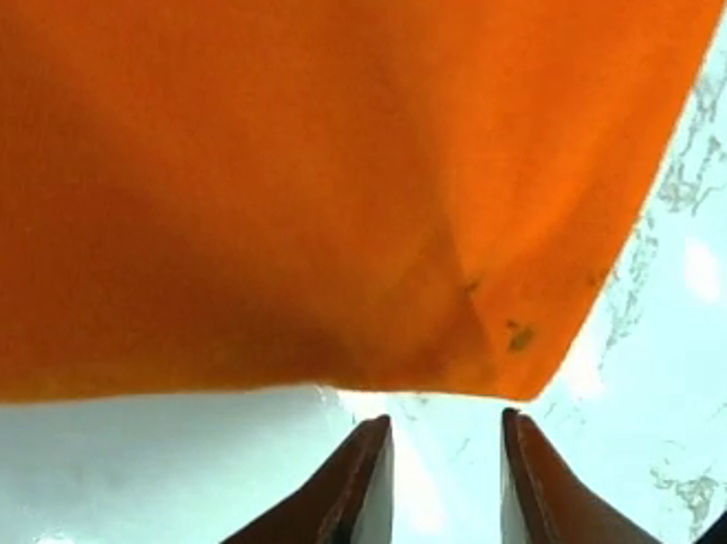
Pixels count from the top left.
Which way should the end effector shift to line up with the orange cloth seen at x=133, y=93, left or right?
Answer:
Left
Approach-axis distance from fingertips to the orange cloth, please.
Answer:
0.015 m
